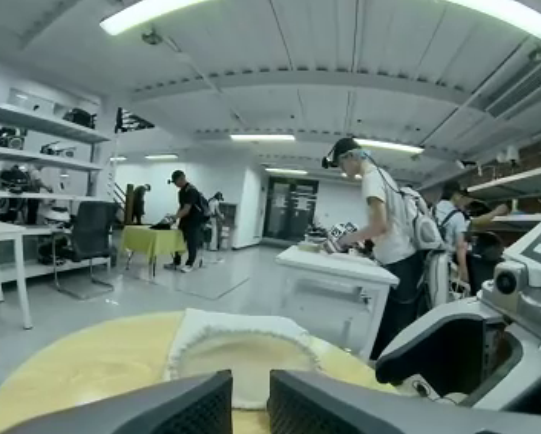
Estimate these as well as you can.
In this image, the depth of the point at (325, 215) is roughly 524.4 centimeters.
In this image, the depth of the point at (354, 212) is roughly 511.5 centimeters.
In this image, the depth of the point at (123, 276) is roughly 271.7 centimeters.
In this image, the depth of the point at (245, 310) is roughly 238.3 centimeters.
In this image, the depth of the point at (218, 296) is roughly 266.0 centimeters.
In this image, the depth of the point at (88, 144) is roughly 306.1 centimeters.
